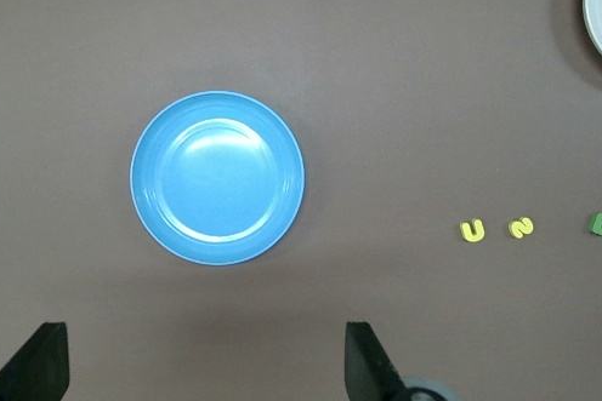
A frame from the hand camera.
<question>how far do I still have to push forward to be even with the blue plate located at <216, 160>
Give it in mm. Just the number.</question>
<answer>390</answer>
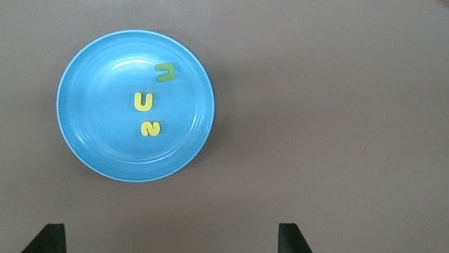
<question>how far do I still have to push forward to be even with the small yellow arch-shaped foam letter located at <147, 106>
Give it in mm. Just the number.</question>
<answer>312</answer>
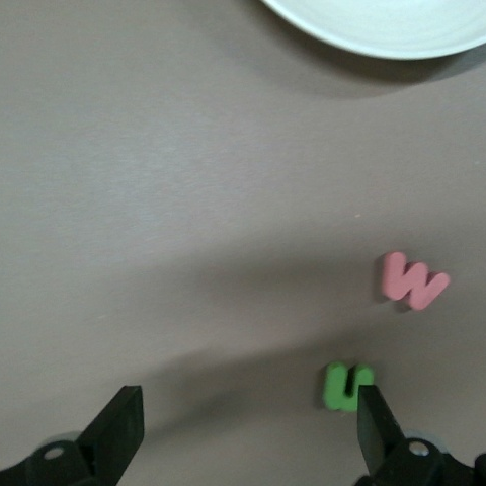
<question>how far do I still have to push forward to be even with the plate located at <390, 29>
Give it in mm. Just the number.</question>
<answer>45</answer>
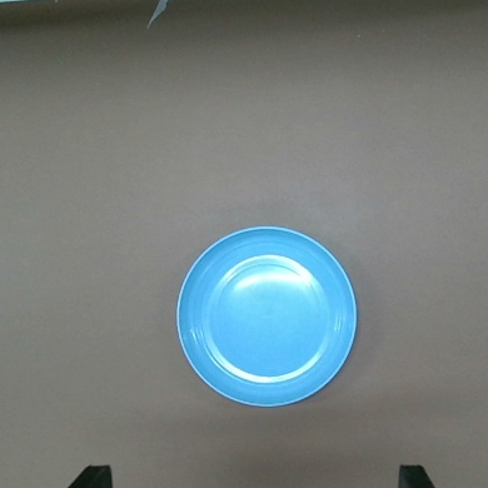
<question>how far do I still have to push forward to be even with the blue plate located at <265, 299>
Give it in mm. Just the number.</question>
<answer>390</answer>
